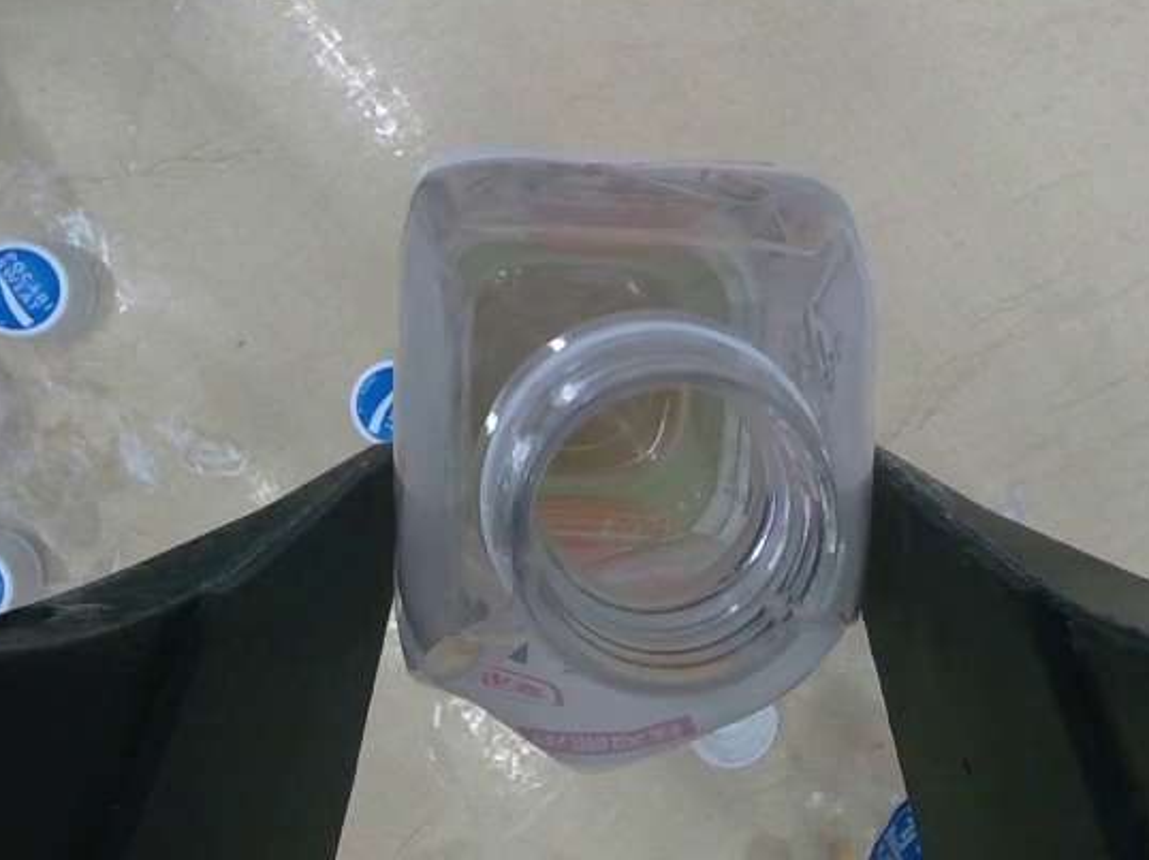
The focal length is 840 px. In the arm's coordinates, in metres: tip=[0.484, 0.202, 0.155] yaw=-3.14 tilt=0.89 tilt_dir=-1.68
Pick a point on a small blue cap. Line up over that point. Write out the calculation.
Small blue cap: at (20, 282)
Going straight down, the gripper lands at: (624, 461)
Error right in the picture ≈ -0.168 m
Error up in the picture ≈ 0.041 m
Picture right, in the arm's axes = (cos(yaw), sin(yaw)) = (cos(-3.14), sin(-3.14)) = (-1.000, -0.002)
Picture up, in the arm's axes = (-sin(yaw), cos(yaw)) = (0.002, -1.000)
Move = error right * picture right + error up * picture up = -0.168 * (-1.000, -0.002) + 0.041 * (0.002, -1.000) = (0.168, -0.041) m
Target = tip + move = (0.484, 0.202) + (0.168, -0.041) = (0.652, 0.161) m
Distance to move = sqrt(0.168^2 + (-0.041)^2) = 0.173 m
Lined up already (within 0.02 m)? 0.173 >= 0.02, so no
